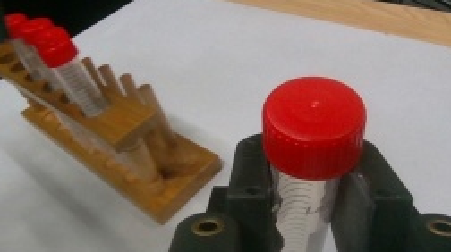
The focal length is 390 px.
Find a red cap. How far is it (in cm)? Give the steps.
Position in the image: (314, 109)
Edge pixels: (263, 128), (362, 128)
Apparent size = 362 − 263 = 99 px
True size ≈ 1.7 cm
Depth = focal length × true size / apparent size = 390 × 1.7 / 99 = 6.7 cm
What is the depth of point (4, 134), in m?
0.413
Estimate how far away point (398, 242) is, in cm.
6.9
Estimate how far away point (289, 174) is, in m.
0.071
